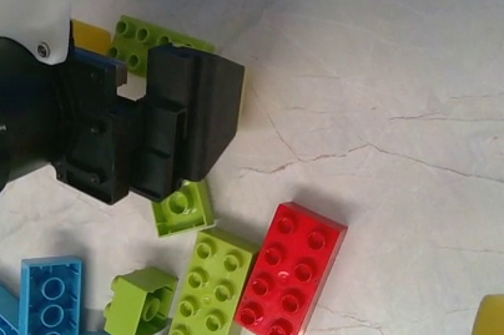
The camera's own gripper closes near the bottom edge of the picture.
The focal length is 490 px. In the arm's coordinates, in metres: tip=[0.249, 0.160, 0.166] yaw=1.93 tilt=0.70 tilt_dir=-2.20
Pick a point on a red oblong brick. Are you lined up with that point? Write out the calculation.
Red oblong brick: pixel (292, 277)
Where the gripper would land if it went straight down: (365, 242)
Gap right in the picture: about -0.030 m
Gap up in the picture: about -0.015 m
Picture right, in the arm's axes = (cos(yaw), sin(yaw)) = (cos(1.93), sin(1.93)) = (-0.352, 0.936)
Picture up, in the arm's axes = (-sin(yaw), cos(yaw)) = (-0.936, -0.352)
Move = gap right * picture right + gap up * picture up = -0.030 * (-0.352, 0.936) + (-0.015) * (-0.936, -0.352) = (0.025, -0.023) m
New position = tip + move = (0.249, 0.160) + (0.025, -0.023) = (0.274, 0.137) m
Length of the move = sqrt(0.025^2 + (-0.023)^2) = 0.034 m
Lined up (within 0.02 m)? 0.034 >= 0.02, so no
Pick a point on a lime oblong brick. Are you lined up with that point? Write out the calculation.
Lime oblong brick: pixel (213, 297)
Where the gripper would land if it went straight down: (365, 242)
Gap right in the picture: about -0.071 m
Gap up in the picture: about -0.028 m
Picture right, in the arm's axes = (cos(yaw), sin(yaw)) = (cos(1.93), sin(1.93)) = (-0.352, 0.936)
Picture up, in the arm's axes = (-sin(yaw), cos(yaw)) = (-0.936, -0.352)
Move = gap right * picture right + gap up * picture up = -0.071 * (-0.352, 0.936) + (-0.028) * (-0.936, -0.352) = (0.051, -0.057) m
New position = tip + move = (0.249, 0.160) + (0.051, -0.057) = (0.300, 0.103) m
Length of the move = sqrt(0.051^2 + (-0.057)^2) = 0.076 m
Lined up (within 0.02 m)? 0.076 >= 0.02, so no
